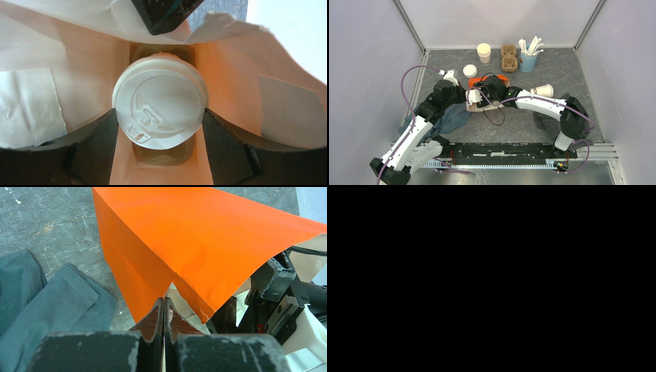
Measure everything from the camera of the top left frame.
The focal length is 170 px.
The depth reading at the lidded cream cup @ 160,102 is 13.8 cm.
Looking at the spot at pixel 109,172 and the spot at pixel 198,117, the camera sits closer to the spot at pixel 109,172.
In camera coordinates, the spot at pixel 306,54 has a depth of 45.5 cm.
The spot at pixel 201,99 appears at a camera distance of 13.5 cm.
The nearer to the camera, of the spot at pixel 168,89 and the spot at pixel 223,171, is the spot at pixel 223,171.
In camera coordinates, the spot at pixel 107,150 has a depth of 11.1 cm.
